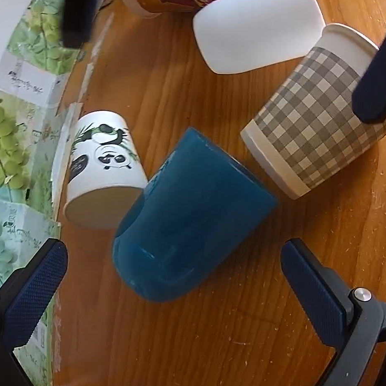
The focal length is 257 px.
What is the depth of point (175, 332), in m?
0.18
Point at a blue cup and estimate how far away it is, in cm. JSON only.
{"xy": [192, 217], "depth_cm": 13.0}
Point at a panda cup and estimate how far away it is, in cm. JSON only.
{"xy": [104, 168], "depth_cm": 17.4}
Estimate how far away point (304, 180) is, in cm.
11.5
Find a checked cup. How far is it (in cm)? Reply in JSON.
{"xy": [321, 114], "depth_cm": 10.1}
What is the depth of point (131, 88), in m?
0.26
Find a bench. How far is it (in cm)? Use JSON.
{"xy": [379, 264], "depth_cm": 11.2}
